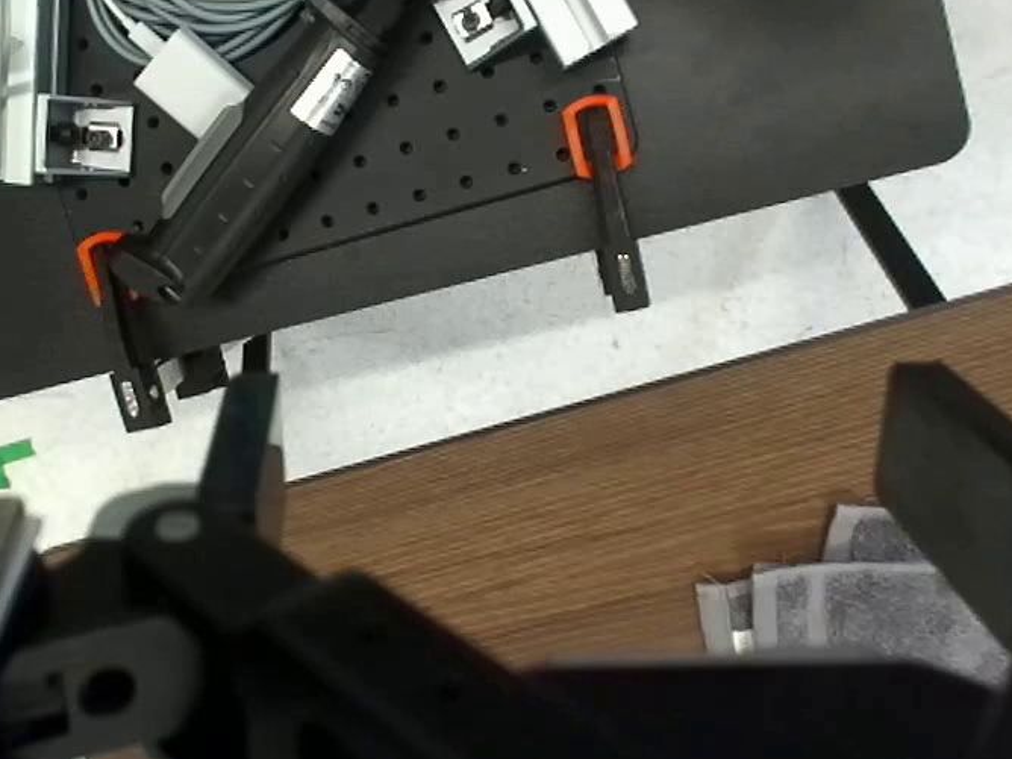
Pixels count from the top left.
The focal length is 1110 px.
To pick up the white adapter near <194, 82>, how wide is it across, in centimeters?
4.5 centimeters
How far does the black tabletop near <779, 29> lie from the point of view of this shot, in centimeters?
56.4 centimeters
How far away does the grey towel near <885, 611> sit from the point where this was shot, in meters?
0.584 meters
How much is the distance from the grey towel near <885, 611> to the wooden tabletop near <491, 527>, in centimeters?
21.1 centimeters
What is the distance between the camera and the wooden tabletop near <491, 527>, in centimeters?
62.6 centimeters
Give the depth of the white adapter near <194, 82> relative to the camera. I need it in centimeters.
56.8 centimeters
